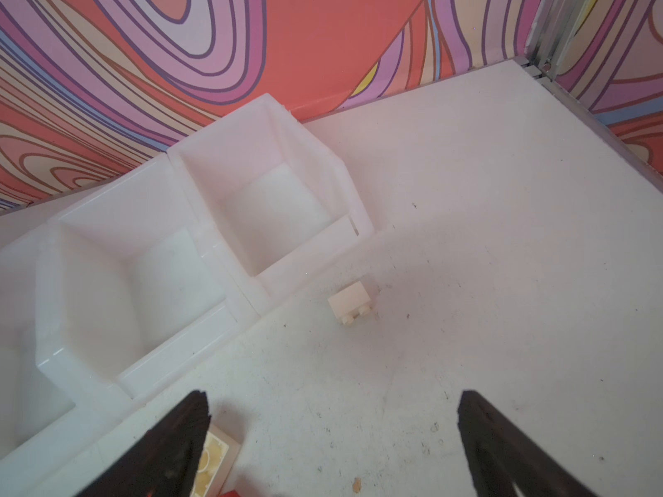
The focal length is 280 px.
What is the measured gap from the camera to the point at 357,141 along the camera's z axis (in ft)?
1.166

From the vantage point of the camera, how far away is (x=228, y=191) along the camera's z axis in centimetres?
33.4

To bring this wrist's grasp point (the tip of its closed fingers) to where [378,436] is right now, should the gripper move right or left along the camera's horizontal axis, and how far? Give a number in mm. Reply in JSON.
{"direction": "right", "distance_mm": 35}

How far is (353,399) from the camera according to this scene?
0.212 meters

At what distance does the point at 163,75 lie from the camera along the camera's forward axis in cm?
35.5

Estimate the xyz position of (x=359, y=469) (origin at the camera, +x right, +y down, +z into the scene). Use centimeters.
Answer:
(1.9, 14.1, 19.1)

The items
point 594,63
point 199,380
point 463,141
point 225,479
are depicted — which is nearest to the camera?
point 225,479

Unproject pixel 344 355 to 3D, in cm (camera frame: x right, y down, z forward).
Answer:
(1.0, 8.3, 22.8)

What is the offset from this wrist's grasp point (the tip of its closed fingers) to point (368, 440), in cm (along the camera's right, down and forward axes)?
(2.8, 7.7, 10.3)

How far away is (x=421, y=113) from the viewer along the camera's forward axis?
362mm

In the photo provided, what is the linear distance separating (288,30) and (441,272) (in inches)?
12.80

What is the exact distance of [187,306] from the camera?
0.897 feet

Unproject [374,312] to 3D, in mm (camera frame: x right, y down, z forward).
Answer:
(37, 52, 241)

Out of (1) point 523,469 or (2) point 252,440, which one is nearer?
(1) point 523,469

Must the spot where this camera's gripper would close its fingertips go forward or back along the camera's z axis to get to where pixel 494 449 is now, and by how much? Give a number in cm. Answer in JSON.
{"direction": "back", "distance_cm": 1.9}

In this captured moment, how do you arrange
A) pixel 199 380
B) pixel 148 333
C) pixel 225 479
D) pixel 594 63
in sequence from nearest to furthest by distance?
pixel 225 479 < pixel 199 380 < pixel 148 333 < pixel 594 63

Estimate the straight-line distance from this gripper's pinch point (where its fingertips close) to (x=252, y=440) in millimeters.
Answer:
155

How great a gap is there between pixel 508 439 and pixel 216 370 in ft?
0.752

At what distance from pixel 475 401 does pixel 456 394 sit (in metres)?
0.137

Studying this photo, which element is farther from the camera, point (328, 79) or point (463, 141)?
point (328, 79)

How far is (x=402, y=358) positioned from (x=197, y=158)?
271 mm

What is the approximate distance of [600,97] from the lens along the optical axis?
35.7 cm

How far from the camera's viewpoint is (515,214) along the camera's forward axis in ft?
0.872

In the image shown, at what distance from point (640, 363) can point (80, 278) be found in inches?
17.04

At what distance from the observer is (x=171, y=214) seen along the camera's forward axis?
0.300 m

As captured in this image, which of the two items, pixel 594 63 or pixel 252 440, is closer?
pixel 252 440

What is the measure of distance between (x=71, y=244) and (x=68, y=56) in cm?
23.2
